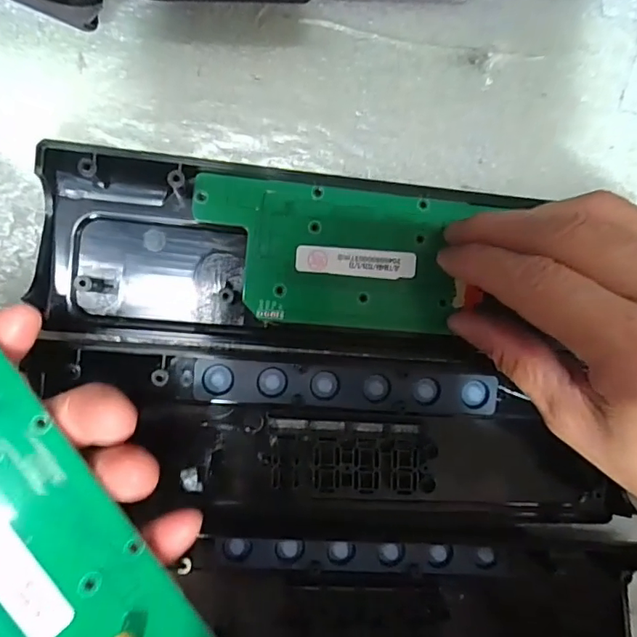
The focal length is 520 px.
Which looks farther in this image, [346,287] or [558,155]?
[558,155]

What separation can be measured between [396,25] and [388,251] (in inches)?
3.81

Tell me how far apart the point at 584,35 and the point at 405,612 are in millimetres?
264

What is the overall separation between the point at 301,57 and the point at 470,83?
0.074 meters

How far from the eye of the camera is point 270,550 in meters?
0.216

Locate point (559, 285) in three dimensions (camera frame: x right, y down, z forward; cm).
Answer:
(7.3, -1.0, 15.9)

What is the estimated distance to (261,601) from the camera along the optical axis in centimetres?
21.8

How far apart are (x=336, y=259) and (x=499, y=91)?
4.11 inches

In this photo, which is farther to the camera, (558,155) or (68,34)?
(558,155)

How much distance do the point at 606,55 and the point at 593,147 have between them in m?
0.040

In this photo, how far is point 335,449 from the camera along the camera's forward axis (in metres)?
0.214

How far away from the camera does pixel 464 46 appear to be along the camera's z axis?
0.734ft

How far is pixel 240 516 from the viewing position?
213 millimetres

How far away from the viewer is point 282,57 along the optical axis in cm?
21.2

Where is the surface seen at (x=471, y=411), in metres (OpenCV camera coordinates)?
(0.067, 0.040, 0.227)

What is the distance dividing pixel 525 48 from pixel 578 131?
0.141 ft

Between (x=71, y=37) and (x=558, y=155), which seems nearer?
(x=71, y=37)

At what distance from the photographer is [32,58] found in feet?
0.646

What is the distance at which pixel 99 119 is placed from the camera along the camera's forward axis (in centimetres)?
20.1

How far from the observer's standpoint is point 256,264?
0.203 meters

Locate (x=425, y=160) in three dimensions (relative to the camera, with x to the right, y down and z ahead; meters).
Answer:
(0.046, -0.067, 0.223)
